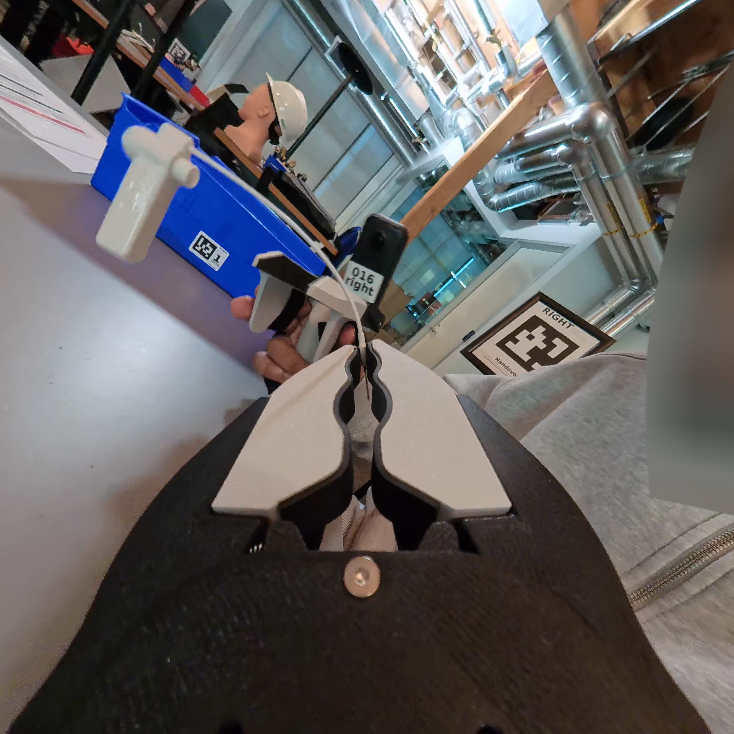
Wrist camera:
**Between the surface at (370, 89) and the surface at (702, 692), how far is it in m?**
3.61 metres

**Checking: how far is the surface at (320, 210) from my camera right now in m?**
1.63 metres

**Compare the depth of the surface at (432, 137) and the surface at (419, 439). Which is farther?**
the surface at (432, 137)

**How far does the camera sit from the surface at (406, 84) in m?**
4.26 metres

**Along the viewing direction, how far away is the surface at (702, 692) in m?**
0.15 metres

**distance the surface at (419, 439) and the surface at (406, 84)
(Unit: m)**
5.76 metres

